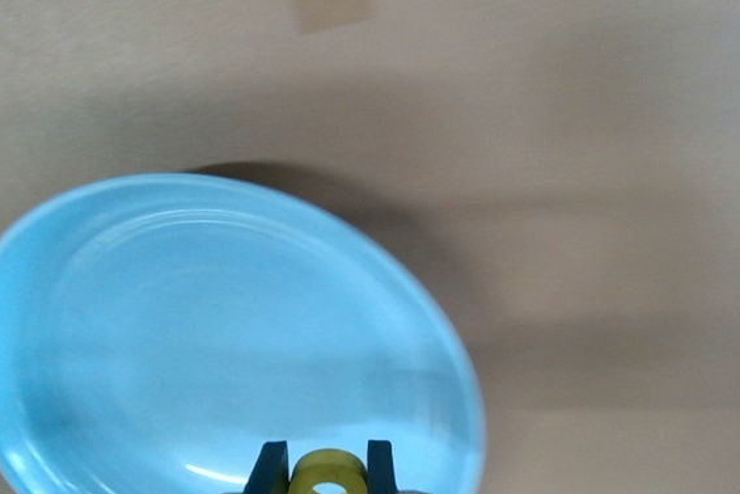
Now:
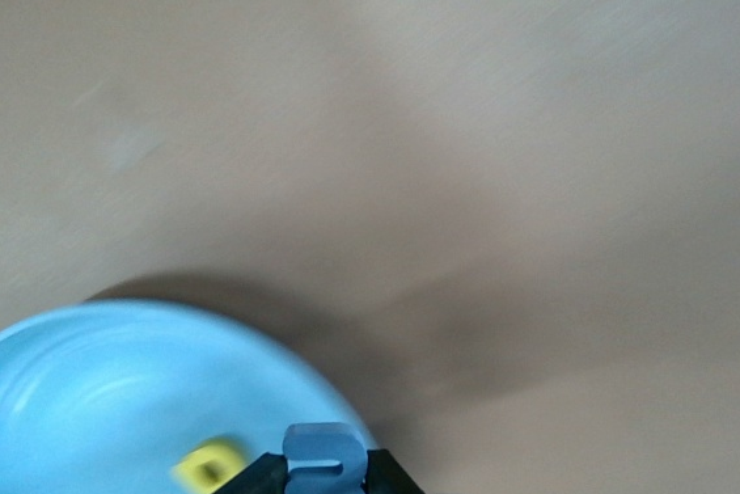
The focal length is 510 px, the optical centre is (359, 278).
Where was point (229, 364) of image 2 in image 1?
[354, 294]
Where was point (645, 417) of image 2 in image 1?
[735, 472]
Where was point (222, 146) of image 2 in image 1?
[447, 48]
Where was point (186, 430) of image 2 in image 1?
[274, 342]
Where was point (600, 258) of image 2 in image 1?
out of view
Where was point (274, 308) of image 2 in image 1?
[423, 250]
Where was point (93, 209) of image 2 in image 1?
[260, 66]
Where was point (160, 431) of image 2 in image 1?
[244, 335]
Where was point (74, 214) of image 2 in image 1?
[234, 63]
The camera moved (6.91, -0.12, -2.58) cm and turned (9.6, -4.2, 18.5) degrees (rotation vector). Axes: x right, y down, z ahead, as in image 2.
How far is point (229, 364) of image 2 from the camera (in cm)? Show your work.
Same point in image 1: (354, 294)
Lens distortion: small
With the camera's turn undone = (354, 294) rotated by (-9.6, 4.2, -18.5) degrees = (411, 374)
Disparity in x = 411 - 229 = 182 px
Pixels from centre = 411 - 359 = 52 px
Depth = (focal length * move right - pixels from centre * move ahead) / disparity = (510 * 6.91 - 52 * (-2.58)) / 182 = (3524.1 - (-134.16)) / 182 = 3658.26 / 182 = 20.1 cm
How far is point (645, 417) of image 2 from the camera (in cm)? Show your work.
Same point in image 1: (735, 472)
Lens distortion: small
With the camera's turn undone = (735, 472) rotated by (-9.6, 4.2, -18.5) degrees = (886, 434)
Disparity in x = 886 - 645 = 241 px
Pixels from centre = 886 - 359 = 527 px
Depth = (focal length * move right - pixels from centre * move ahead) / disparity = (510 * 6.91 - 527 * (-2.58)) / 241 = (3524.1 - (-1359.66)) / 241 = 4883.76 / 241 = 20.3 cm
